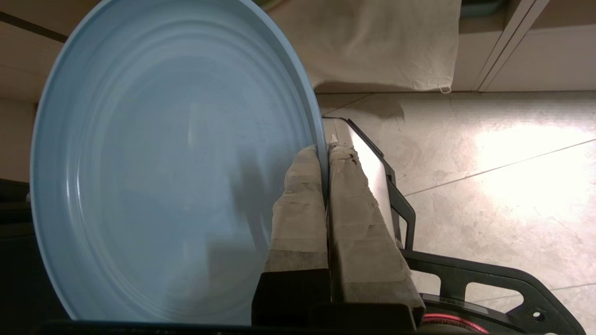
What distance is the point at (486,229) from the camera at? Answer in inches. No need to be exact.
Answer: Looks like 32 inches.
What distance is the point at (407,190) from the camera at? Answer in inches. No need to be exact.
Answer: Looks like 35 inches.
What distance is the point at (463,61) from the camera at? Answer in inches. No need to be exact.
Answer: Looks like 23 inches.
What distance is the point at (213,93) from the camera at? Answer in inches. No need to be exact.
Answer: Looks like 7 inches.
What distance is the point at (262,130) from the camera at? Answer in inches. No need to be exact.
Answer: Looks like 7 inches.
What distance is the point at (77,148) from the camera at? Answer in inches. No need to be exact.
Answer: Looks like 8 inches.
